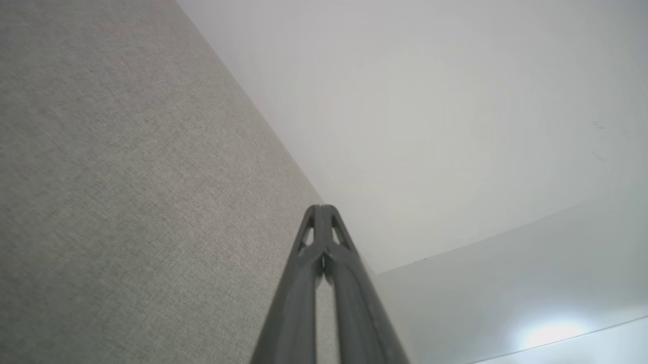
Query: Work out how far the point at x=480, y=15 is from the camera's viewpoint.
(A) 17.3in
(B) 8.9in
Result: A
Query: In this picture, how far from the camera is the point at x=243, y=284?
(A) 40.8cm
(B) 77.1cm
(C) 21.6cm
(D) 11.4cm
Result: C
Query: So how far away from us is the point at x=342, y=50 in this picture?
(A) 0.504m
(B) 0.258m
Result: A
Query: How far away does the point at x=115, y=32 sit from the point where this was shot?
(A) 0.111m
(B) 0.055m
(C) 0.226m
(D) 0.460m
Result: C
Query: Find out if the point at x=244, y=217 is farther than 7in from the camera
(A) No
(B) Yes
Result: B
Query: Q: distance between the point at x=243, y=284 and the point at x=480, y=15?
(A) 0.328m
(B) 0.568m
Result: B
